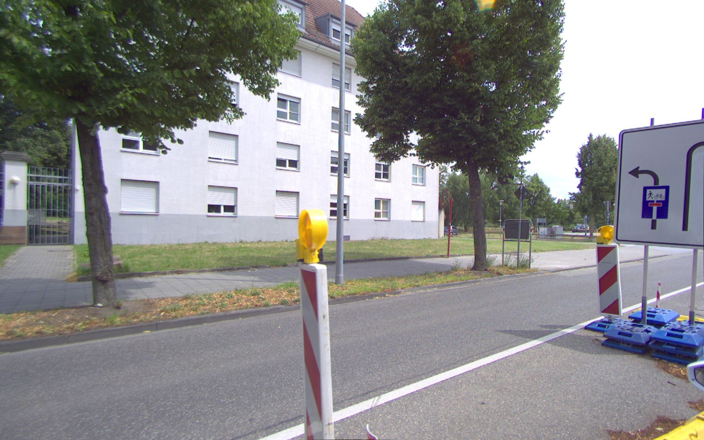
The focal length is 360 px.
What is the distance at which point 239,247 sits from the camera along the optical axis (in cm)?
1487

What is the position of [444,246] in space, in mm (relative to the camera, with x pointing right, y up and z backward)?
(4514, -1157, -18225)

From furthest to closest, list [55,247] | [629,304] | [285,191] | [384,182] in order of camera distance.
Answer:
[384,182] > [285,191] > [55,247] > [629,304]

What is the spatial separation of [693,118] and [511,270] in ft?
24.3

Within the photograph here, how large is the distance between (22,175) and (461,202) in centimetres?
5798

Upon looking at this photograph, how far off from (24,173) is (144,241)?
4975 millimetres

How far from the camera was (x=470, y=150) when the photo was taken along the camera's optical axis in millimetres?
11241

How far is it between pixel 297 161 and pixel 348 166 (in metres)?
3.80

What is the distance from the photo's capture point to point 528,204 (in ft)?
230

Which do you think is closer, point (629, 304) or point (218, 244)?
point (629, 304)

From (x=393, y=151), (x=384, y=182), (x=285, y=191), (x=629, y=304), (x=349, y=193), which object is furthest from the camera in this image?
(x=384, y=182)

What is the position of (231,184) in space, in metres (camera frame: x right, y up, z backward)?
(-6.60, 1.94, -19.28)

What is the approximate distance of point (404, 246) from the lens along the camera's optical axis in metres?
17.7

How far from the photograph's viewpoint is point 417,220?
28.2 meters

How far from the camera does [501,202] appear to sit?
58.3 meters

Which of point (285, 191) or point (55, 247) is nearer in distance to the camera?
point (55, 247)

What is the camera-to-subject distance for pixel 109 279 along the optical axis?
560cm

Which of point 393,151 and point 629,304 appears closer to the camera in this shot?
point 629,304

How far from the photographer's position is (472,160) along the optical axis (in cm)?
1153

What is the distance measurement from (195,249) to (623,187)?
44.3 feet

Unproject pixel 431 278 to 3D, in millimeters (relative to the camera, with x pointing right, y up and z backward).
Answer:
(2033, -1431, -9551)

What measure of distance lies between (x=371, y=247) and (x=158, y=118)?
11.4 meters

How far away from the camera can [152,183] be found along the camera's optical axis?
1703 centimetres
